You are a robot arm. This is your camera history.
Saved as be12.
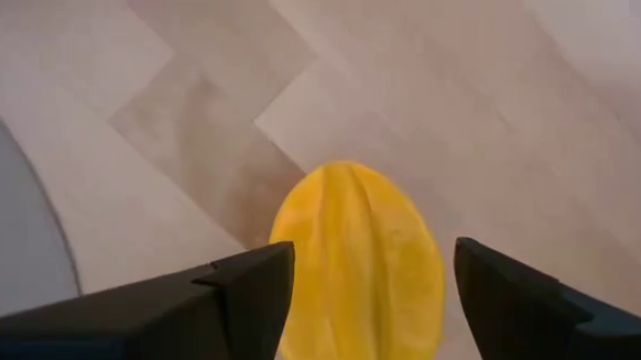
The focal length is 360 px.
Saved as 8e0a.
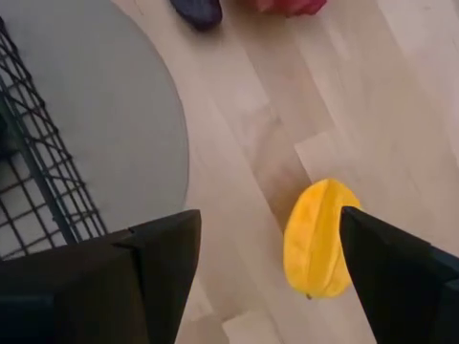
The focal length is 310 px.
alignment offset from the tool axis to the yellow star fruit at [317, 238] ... Right 56mm / down 82mm
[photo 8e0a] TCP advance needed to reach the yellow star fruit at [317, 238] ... 122mm
